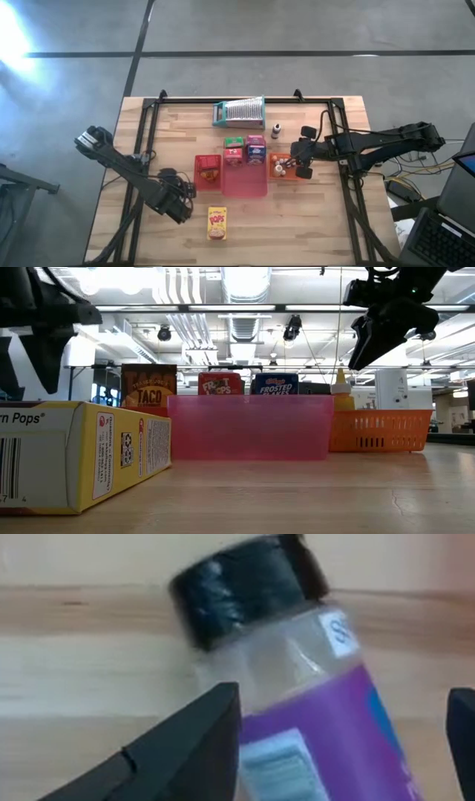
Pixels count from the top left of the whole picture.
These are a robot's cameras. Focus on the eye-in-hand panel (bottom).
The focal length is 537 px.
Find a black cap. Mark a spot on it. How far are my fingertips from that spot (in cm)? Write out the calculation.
Where the fingertips would meet: at (346, 707), depth ≈ 11.0 cm
Black cap: at (243, 592), depth ≈ 14.3 cm
Ahead = object depth − fingertip depth = 14.3 − 11.0 = 3.3 cm
Right of the fingertips ≈ -2.4 cm
Down from the fingertips ≈ -2.5 cm
Distance = √(ahead² + right² + down²) = √(3.3² + (-2.4)² + (-2.5)²) = 4.8 cm
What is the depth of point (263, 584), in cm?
14.3
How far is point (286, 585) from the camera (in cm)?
14.3
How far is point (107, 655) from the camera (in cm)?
18.1
